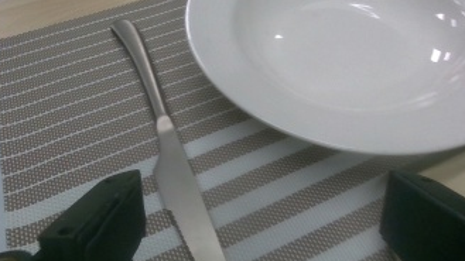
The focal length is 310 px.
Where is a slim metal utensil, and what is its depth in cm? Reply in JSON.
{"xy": [180, 192], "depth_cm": 16.8}
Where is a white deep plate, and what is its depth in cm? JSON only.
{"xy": [378, 75], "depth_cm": 20.0}
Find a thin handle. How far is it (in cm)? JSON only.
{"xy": [123, 28], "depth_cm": 23.4}
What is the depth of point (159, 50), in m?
0.23
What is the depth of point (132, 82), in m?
0.21
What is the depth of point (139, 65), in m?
0.21
